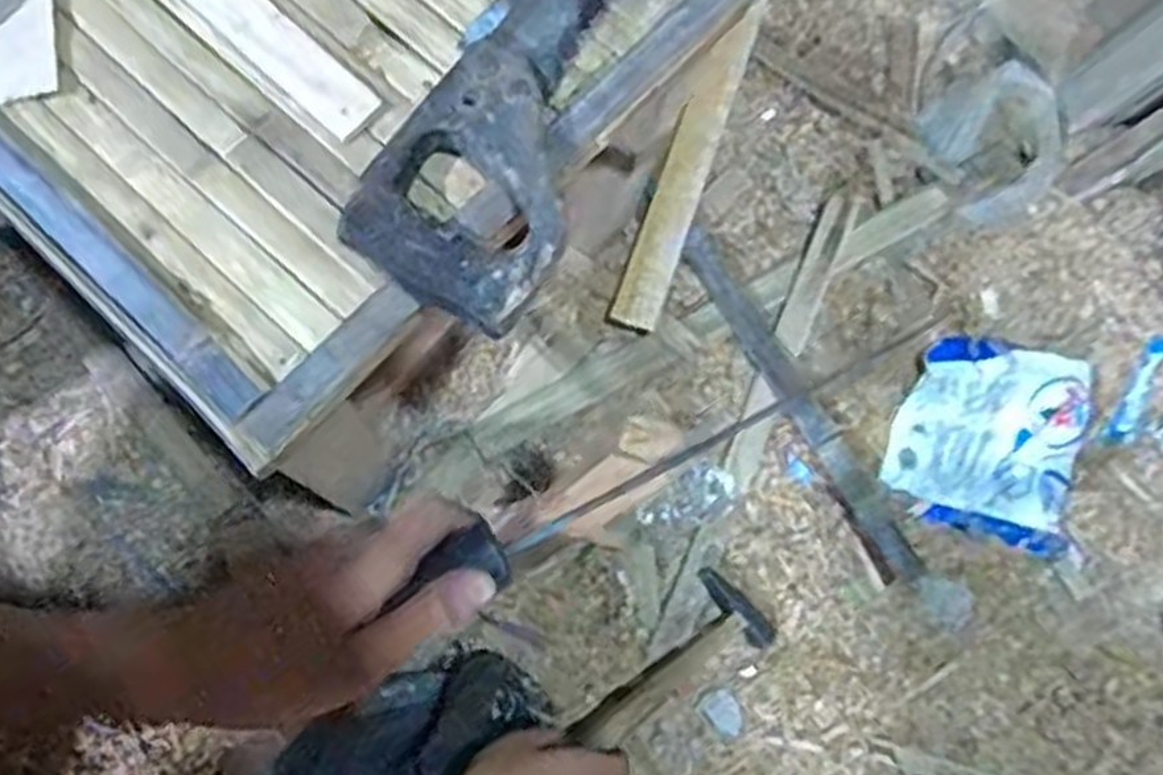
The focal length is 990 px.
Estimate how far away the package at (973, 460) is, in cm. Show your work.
Opposite edges: (1014, 347), (967, 531)
Physical span ≈ 15.1 cm
Span in pixels = √((1014 - 967)² + (531 - 347)²) = 190 px
Depth = focal length · physical span / span in pixels = 990 · 15.1 / 190 = 78.7 cm
